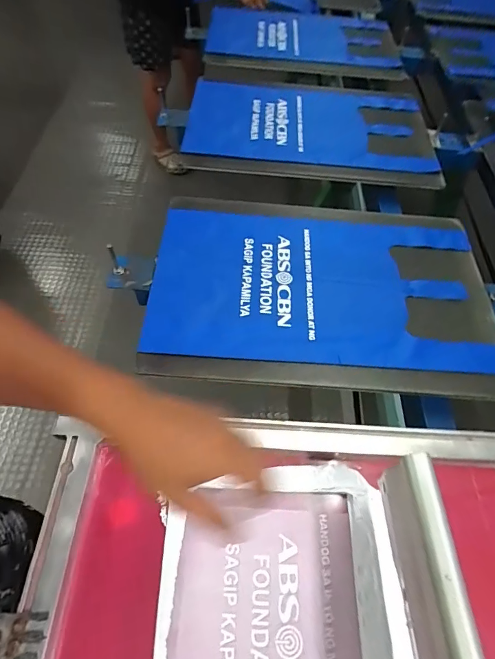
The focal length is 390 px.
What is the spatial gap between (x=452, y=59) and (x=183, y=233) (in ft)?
3.85

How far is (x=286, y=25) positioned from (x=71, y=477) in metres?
1.53

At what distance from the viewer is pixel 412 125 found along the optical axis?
1.03 meters

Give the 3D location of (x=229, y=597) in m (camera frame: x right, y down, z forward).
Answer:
(-0.020, 0.303, 0.437)

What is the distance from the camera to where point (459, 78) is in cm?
126.7

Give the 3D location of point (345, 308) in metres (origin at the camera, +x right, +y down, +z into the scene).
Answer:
(0.169, -0.036, 0.668)

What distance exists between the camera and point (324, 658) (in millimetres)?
414

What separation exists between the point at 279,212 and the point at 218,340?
32.8 centimetres

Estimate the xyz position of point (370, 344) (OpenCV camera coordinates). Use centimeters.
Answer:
(20.0, 2.5, 62.9)

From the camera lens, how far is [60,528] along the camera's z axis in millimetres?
436

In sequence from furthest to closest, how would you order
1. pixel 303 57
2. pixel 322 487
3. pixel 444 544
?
pixel 303 57 → pixel 322 487 → pixel 444 544

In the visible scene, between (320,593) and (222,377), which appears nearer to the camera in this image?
(320,593)

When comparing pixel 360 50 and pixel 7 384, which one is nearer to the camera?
pixel 7 384

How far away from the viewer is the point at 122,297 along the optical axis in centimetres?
170.0

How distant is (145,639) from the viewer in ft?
1.40

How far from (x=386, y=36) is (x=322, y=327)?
124.0 cm

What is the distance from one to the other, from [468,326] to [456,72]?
106.0cm

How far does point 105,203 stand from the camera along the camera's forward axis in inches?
80.39

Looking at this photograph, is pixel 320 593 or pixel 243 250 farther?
pixel 243 250

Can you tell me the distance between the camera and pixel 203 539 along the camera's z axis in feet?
1.50

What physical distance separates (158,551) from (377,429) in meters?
0.32

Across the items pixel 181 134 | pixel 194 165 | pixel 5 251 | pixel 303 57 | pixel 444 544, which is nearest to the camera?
pixel 444 544

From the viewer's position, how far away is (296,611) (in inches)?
16.97
